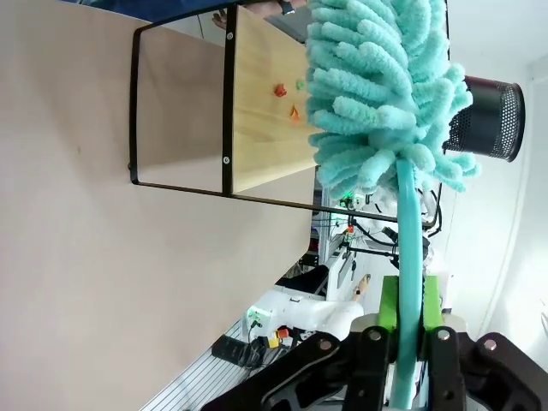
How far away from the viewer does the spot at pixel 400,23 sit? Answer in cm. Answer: The spot at pixel 400,23 sits about 13.0 centimetres away.
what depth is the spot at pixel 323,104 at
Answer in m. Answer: Maybe 0.146 metres.
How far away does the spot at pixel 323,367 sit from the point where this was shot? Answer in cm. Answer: The depth is 9.1 centimetres.
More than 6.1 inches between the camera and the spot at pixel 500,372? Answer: no
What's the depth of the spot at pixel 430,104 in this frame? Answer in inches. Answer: That's 5.2 inches.
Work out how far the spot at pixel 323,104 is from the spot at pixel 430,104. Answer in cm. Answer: It's about 5.4 centimetres.
